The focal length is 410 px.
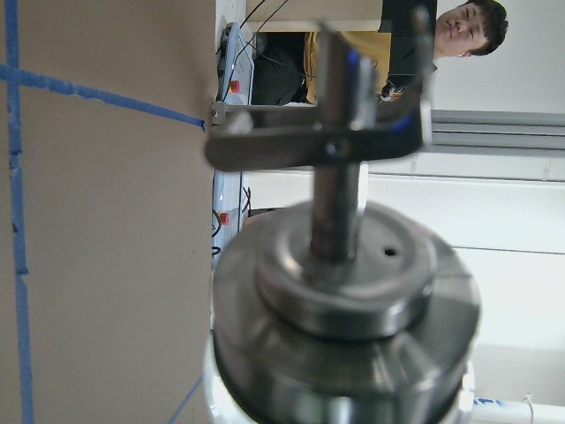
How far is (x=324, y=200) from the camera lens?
12.7 centimetres

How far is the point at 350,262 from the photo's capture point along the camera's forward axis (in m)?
0.13

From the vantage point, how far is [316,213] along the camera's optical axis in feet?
0.43

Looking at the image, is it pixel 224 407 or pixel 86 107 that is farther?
pixel 86 107

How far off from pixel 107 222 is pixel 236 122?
27.8 centimetres

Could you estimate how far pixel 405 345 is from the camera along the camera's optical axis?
0.12 meters

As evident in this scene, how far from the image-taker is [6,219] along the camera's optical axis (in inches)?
10.17

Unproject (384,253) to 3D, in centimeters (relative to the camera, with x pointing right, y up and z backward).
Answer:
(3.4, -1.4, -13.8)

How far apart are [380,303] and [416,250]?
0.03m

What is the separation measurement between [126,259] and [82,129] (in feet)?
0.46

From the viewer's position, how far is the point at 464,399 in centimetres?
13.5

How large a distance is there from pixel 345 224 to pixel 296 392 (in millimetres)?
51

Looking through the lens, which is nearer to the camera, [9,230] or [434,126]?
[9,230]

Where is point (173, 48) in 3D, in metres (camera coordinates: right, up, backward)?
(-0.132, 0.195, -0.489)

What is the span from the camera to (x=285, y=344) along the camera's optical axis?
124 millimetres

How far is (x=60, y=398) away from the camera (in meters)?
0.32

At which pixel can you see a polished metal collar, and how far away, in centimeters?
(345, 310), 11.9 centimeters
